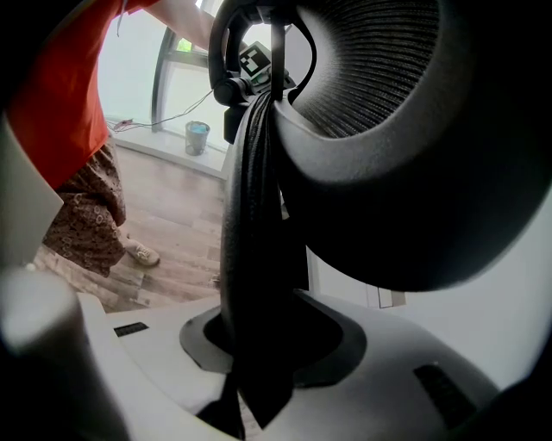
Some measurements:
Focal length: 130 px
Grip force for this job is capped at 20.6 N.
<question>Between pixel <211, 271> and pixel <197, 220>, which is nearer the lens?</question>
<answer>pixel <211, 271></answer>
<question>Tell me how far into the scene pixel <203, 182> sits, measured from the camera. Answer in cm. A rough figure will do. Digits only.</question>
<answer>119</answer>
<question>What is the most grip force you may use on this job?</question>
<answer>20.6 N</answer>
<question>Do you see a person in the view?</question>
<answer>Yes, part of a person is visible on the left.</answer>
<question>Can you tell how far the teal bin @ <197, 135> is from the camera? Answer in cm. A rough figure will do. Digits only.</question>
<answer>96</answer>
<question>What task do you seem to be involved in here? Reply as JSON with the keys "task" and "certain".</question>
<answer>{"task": "handling or positioning a dark object close to the camera, exact goal unclear", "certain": false}</answer>
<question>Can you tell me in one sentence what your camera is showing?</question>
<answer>A large dark object with a ribbed surface fills much of the wide-angle view above a pale surface, with a person, a wooden floor and a bright window behind it.</answer>
